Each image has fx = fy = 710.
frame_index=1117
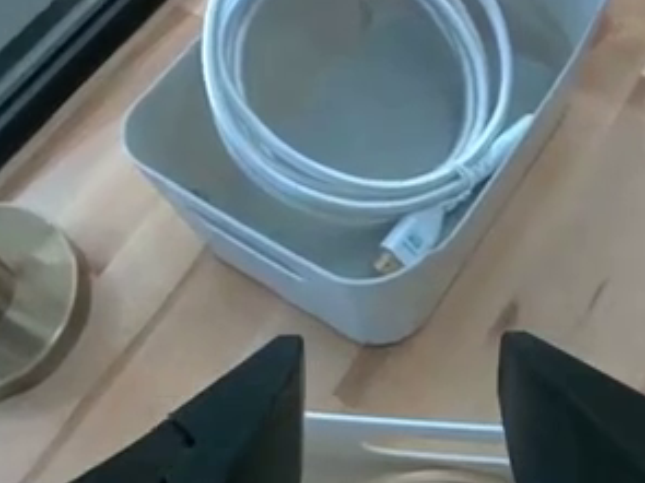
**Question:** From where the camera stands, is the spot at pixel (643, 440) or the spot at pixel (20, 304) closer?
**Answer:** The spot at pixel (643, 440).

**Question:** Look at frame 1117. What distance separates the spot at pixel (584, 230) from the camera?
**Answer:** 32.8 centimeters.

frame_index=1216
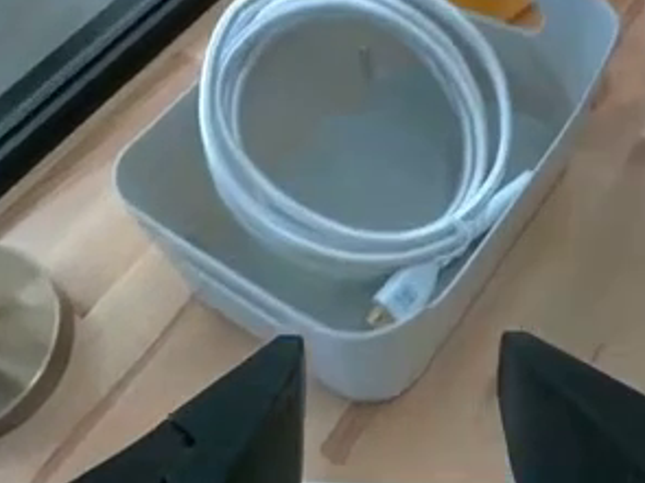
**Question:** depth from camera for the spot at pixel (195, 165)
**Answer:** 31.1 centimeters.

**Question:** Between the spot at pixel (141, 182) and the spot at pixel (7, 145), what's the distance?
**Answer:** 15.4 centimeters.

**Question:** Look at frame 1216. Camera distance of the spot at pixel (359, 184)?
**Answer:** 36.8 centimeters.

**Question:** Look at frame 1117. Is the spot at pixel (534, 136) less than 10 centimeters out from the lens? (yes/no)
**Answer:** No.

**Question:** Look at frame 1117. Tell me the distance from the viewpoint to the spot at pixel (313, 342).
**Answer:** 32.3 centimeters.

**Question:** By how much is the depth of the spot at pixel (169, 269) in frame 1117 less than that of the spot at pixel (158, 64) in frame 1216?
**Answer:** 9.1 centimeters.

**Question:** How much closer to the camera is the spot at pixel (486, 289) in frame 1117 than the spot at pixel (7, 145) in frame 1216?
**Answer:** 7.8 centimeters.

